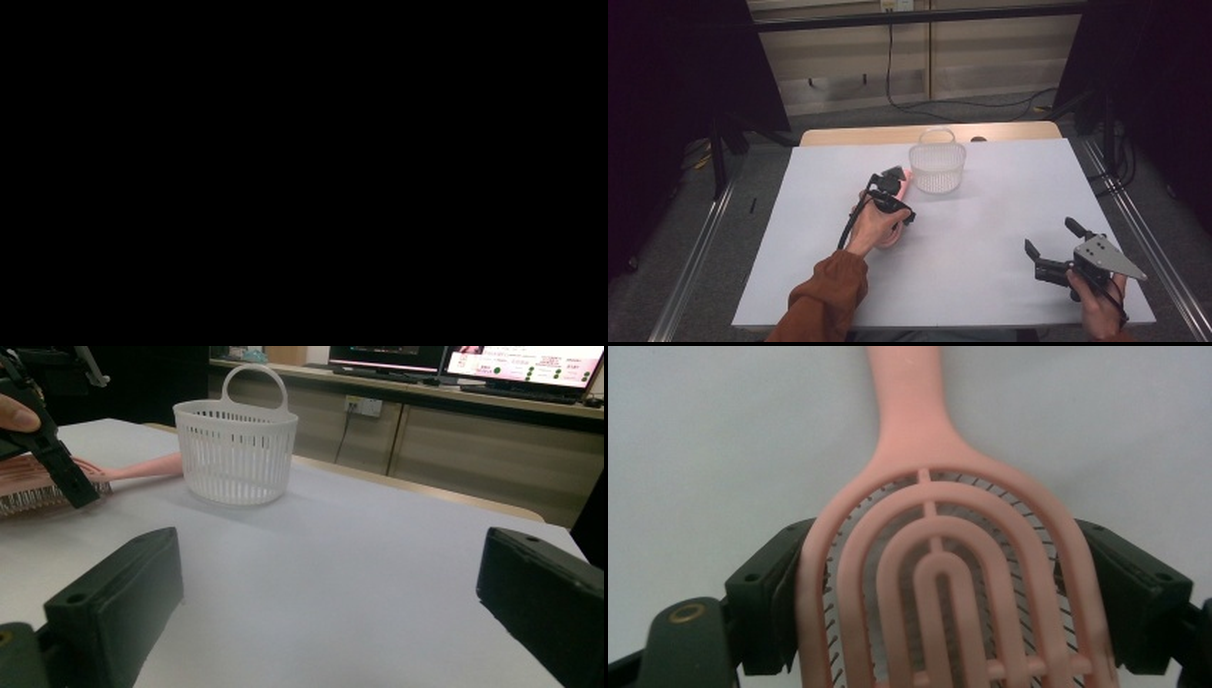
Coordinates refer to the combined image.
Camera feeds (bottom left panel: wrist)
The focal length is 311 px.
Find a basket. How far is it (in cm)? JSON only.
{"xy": [236, 453], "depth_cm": 30.9}
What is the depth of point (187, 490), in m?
0.367
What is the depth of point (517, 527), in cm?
35.7
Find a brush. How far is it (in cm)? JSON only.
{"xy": [135, 469], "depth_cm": 35.2}
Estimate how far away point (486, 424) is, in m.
1.300
